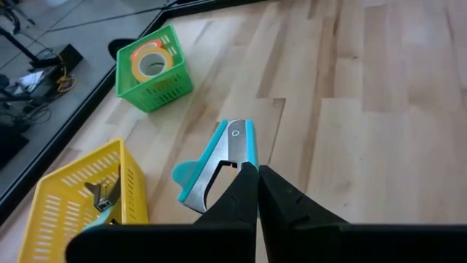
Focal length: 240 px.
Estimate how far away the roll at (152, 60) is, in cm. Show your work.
Physical span ≈ 6.6 cm
Opposite edges: (132, 71), (168, 53)
Span in the image = √((168 − 132)² + (71 − 53)²) = 40 px
Distance = focal length × physical span / span in the image = 240 × 6.6 / 40 = 39.6 cm
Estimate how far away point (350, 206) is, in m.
0.23
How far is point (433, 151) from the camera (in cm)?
24.5
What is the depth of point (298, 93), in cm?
35.0
